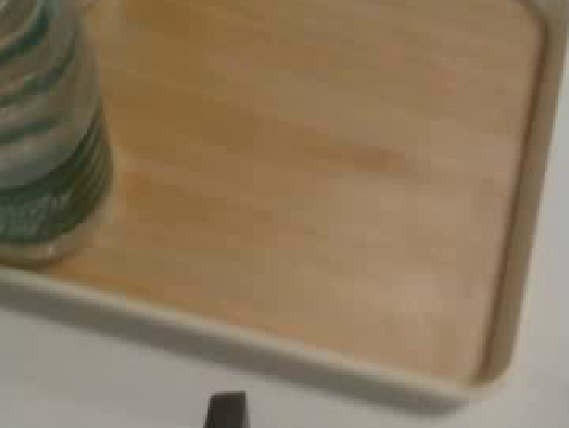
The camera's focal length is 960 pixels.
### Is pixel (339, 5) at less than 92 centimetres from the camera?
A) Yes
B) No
A

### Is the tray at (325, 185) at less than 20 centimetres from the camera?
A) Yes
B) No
B

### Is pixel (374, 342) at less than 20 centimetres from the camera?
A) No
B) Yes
A

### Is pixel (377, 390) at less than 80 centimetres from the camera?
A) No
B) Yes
B

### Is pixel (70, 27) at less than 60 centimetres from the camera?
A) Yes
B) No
A

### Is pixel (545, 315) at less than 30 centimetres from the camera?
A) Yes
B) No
B

